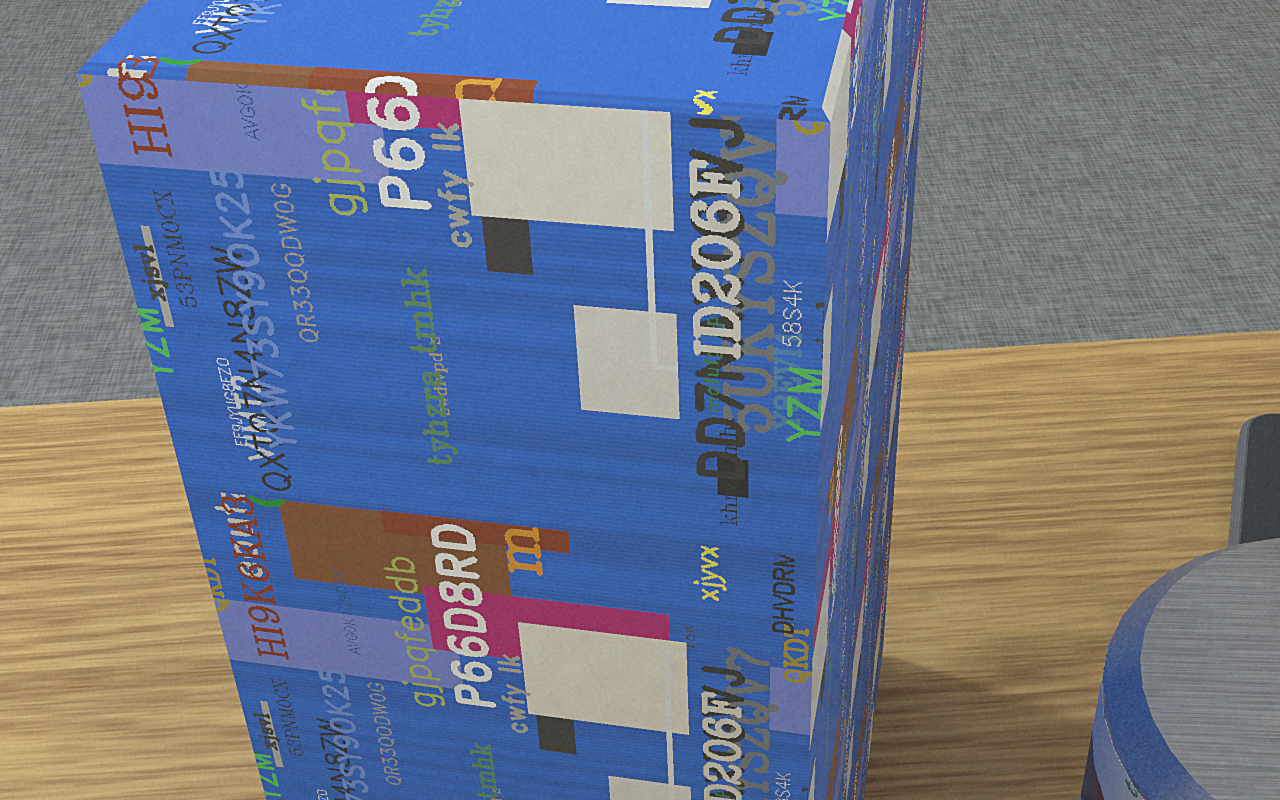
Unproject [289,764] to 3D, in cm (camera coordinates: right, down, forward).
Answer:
(-4.0, 4.2, 19.6)

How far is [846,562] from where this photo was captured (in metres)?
0.210

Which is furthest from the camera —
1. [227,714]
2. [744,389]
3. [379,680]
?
[227,714]

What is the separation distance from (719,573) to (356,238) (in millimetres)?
47

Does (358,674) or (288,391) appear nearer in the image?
(288,391)

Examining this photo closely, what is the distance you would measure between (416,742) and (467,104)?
0.080 meters

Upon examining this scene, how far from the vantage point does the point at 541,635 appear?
0.174m

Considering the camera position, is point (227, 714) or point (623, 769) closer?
point (623, 769)

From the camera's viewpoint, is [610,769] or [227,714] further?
[227,714]

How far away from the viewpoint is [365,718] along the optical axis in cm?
18.8

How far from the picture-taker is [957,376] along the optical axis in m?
0.466

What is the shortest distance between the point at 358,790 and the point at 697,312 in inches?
3.20

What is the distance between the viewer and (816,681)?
177 millimetres

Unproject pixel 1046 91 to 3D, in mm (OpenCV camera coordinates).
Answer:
(510, -387, 2152)

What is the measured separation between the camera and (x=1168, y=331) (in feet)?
5.697

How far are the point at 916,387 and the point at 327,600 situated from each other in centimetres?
30.5

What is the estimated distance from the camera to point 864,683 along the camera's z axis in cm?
29.9

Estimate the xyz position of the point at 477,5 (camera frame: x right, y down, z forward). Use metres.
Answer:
(-0.014, -0.034, 0.150)

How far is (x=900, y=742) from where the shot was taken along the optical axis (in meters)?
0.364

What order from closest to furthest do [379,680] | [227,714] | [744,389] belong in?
[744,389], [379,680], [227,714]

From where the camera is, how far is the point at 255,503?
0.561 feet

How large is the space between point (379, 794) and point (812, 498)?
2.77 inches

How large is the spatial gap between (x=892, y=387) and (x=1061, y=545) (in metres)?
0.132
